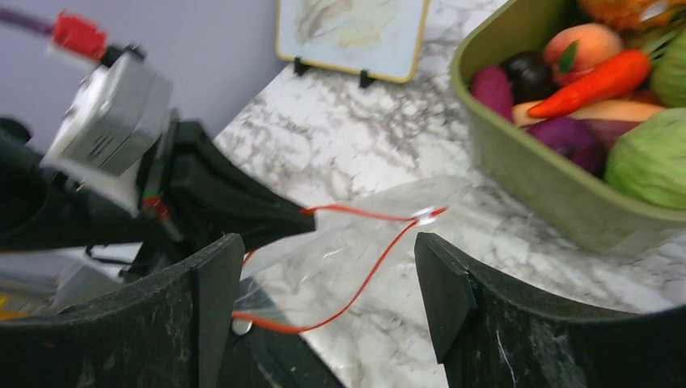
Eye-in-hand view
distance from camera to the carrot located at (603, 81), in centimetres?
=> roughly 34 cm
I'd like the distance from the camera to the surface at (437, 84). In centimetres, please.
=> roughly 57 cm
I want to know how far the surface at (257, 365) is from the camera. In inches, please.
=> roughly 18 in
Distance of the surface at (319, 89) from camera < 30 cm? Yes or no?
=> no
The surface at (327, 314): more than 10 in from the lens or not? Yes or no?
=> yes
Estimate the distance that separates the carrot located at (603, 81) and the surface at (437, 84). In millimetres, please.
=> roughly 259 mm
